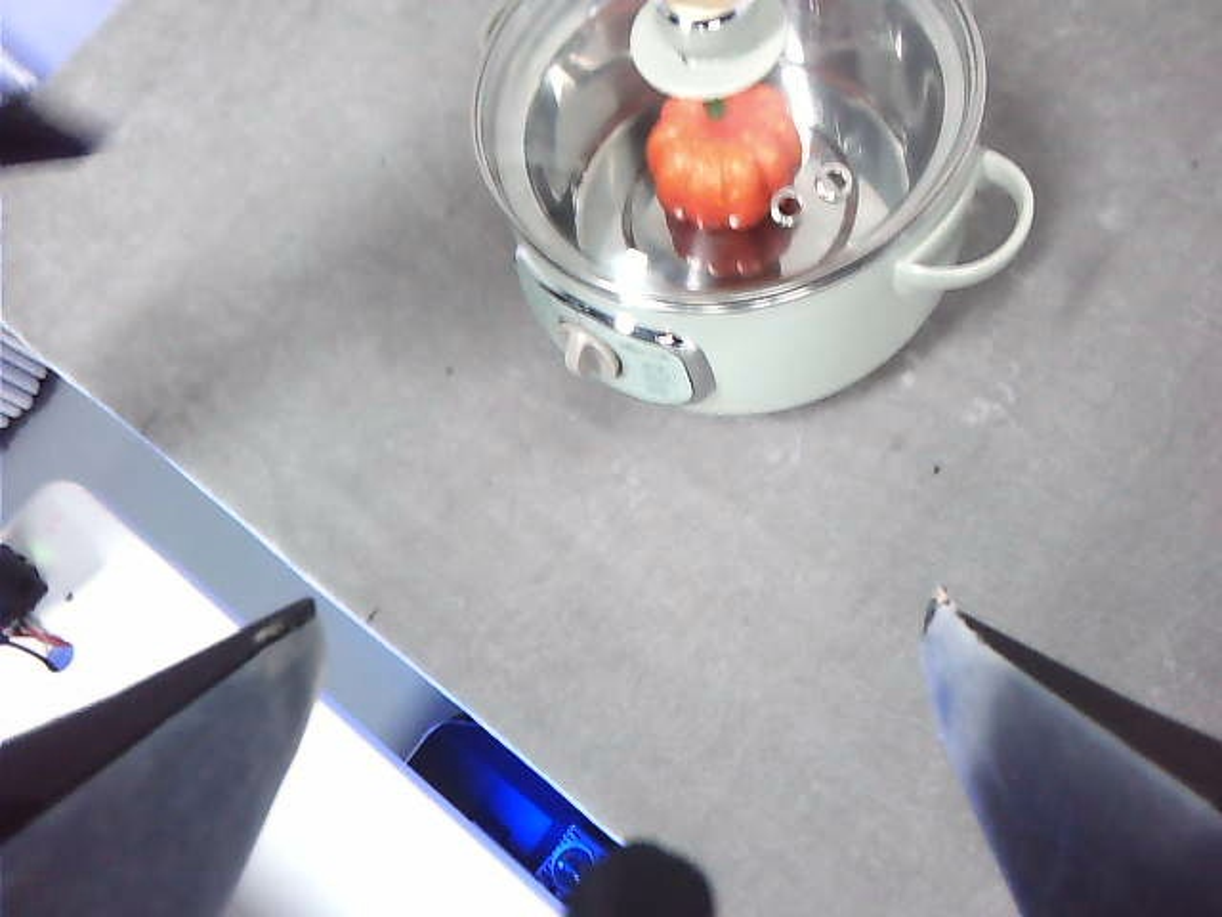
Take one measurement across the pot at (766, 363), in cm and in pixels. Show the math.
True size ≈ 24.5 cm
Edge pixels: (499, 208), (1035, 208)
Size in the image = 1035 − 499 = 536 px
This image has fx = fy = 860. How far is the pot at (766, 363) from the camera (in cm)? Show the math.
Depth = focal length × true size ÷ size in the image = 860 × 24.5 ÷ 536 = 39.3 cm
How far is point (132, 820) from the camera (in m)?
0.09
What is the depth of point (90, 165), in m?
0.67
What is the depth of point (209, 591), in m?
0.52
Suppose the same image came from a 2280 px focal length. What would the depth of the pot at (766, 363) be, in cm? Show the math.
Depth = focal length × true size ÷ size in the image = 2280 × 24.5 ÷ 536 = 104.2 cm
